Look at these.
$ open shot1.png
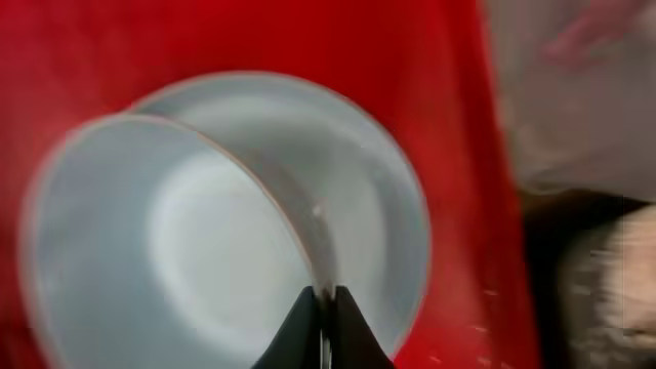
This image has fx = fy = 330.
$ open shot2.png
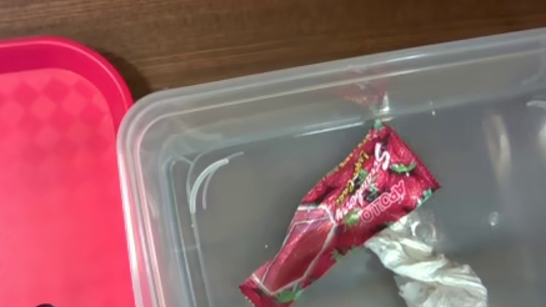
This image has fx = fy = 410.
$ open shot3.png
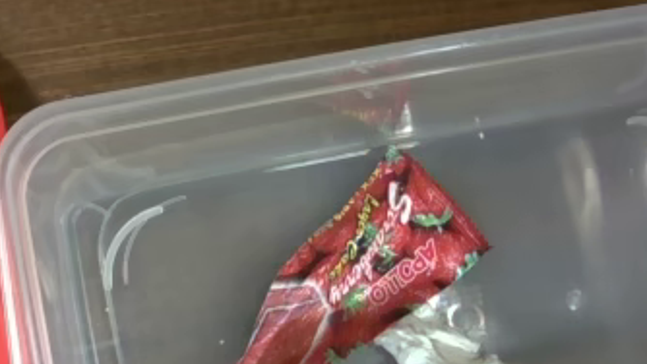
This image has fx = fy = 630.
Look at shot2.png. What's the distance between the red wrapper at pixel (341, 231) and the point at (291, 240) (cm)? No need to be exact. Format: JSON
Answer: {"estimate_cm": 3}
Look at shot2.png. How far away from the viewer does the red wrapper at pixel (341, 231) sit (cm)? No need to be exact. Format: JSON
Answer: {"estimate_cm": 24}
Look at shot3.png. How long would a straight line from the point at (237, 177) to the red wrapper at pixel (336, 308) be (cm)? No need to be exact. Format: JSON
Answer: {"estimate_cm": 7}
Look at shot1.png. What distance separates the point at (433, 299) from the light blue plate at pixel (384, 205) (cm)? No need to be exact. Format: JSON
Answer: {"estimate_cm": 8}
